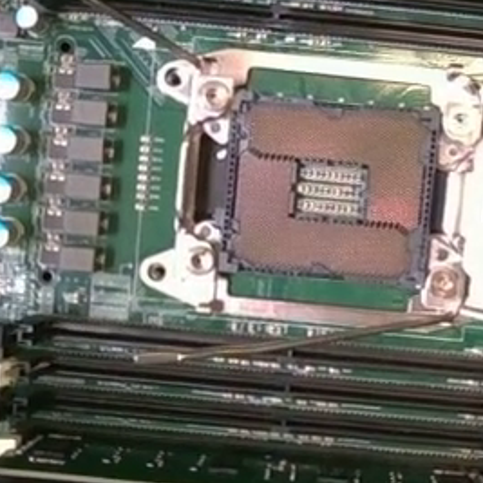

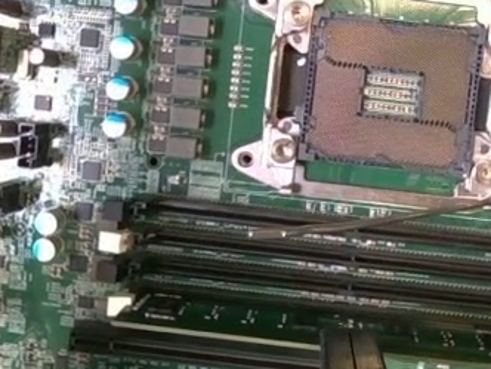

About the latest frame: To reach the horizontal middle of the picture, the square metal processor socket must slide left.
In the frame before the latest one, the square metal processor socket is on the right.
